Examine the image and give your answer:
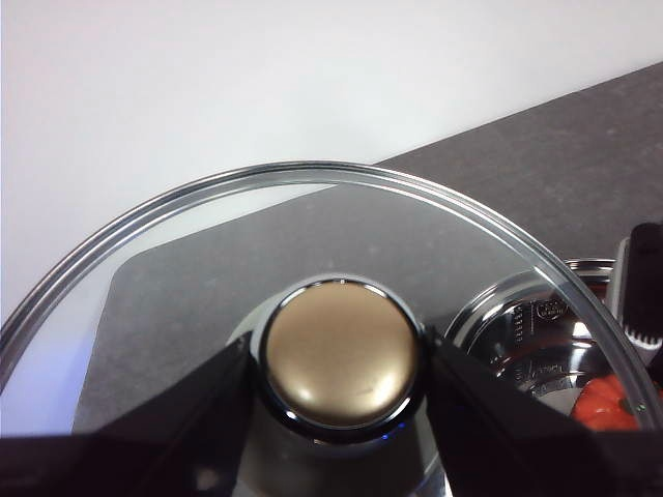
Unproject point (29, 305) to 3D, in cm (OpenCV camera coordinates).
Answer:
(-11.4, 2.1, 17.4)

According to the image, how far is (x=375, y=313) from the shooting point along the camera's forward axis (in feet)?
0.375

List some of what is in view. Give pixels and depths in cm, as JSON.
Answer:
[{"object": "lid", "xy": [311, 207], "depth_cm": 80.6}]

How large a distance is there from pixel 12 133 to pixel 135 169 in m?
0.169

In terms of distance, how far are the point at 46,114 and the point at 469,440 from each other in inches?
30.44

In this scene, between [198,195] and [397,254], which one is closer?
[198,195]

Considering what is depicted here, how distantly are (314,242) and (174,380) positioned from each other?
28.0 cm

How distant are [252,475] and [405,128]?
742mm

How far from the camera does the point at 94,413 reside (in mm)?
627

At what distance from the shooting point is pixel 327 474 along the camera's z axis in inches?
4.58

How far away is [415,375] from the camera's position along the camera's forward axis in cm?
10.9

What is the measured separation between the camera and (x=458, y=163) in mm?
782

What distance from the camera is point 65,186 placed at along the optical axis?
0.755 m

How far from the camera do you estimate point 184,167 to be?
0.772 meters

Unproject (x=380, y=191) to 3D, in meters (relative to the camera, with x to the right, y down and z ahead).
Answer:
(0.019, -0.027, 0.217)

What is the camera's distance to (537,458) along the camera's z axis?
70 millimetres

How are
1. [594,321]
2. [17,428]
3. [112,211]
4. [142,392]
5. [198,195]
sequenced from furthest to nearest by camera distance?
[112,211]
[17,428]
[142,392]
[198,195]
[594,321]

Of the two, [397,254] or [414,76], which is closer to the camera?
[397,254]
